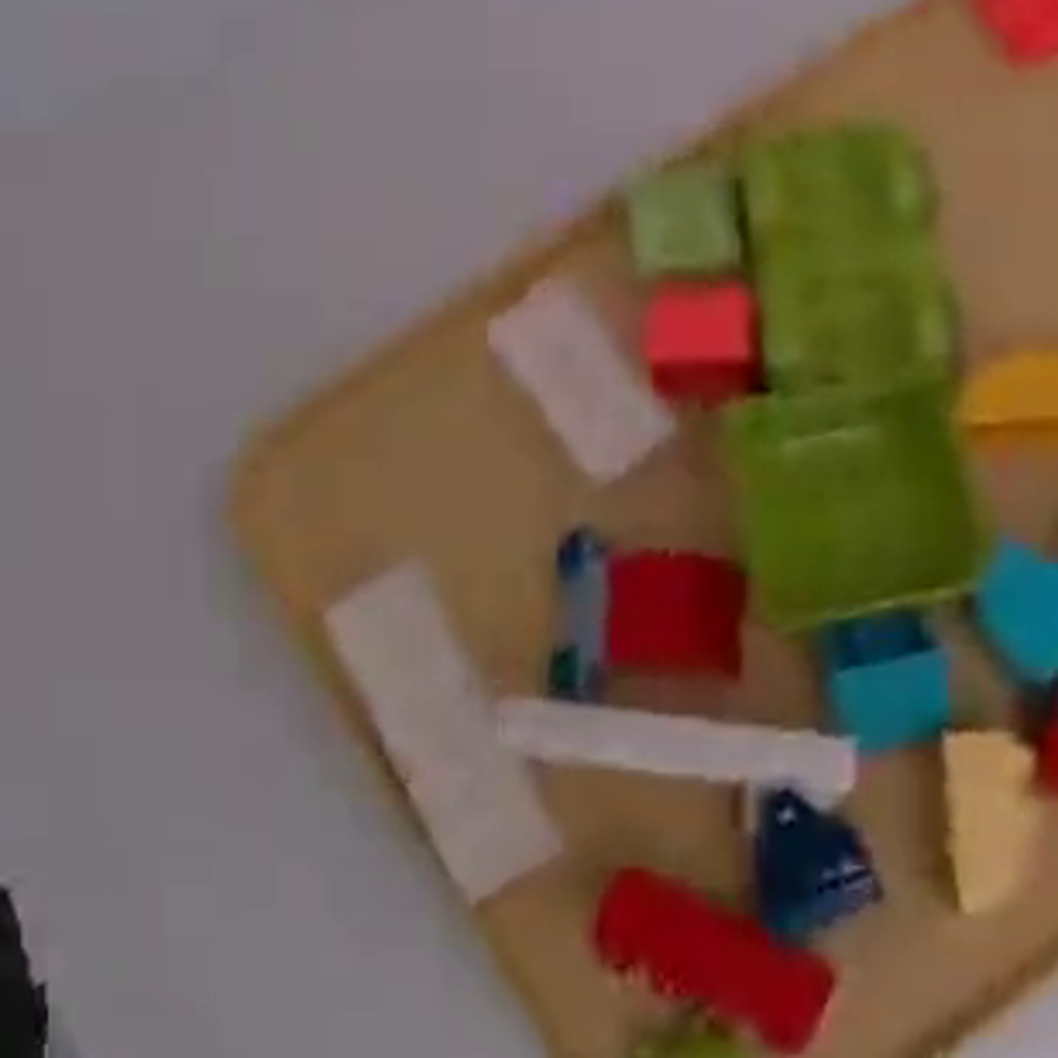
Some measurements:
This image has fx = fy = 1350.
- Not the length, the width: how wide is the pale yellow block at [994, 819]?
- 2.7 centimetres
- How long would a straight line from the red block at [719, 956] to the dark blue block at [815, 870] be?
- 3.4 centimetres
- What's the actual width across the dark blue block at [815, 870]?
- 3.2 centimetres
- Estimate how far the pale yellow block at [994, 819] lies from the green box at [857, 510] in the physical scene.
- 9.2 centimetres
